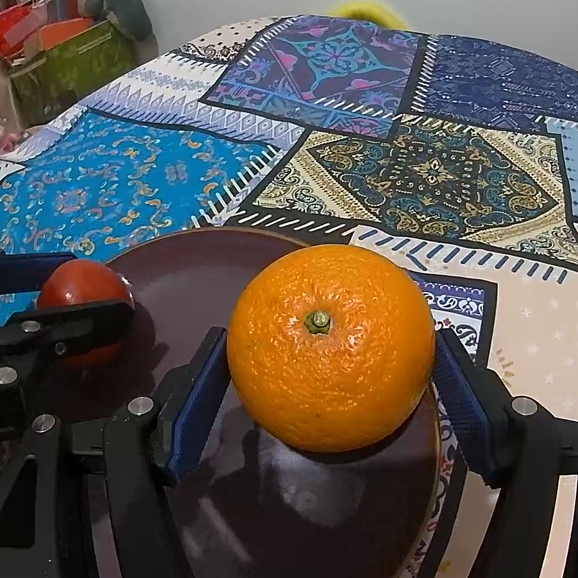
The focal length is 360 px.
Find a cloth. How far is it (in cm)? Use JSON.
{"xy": [570, 328], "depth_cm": 15.6}
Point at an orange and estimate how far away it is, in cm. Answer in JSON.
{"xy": [331, 345], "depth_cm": 8.9}
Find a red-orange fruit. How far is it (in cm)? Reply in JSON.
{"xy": [77, 285], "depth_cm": 12.4}
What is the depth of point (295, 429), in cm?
8.8
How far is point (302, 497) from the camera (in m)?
0.110
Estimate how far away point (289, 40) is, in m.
0.397
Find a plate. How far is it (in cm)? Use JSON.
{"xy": [201, 270], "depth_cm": 16.9}
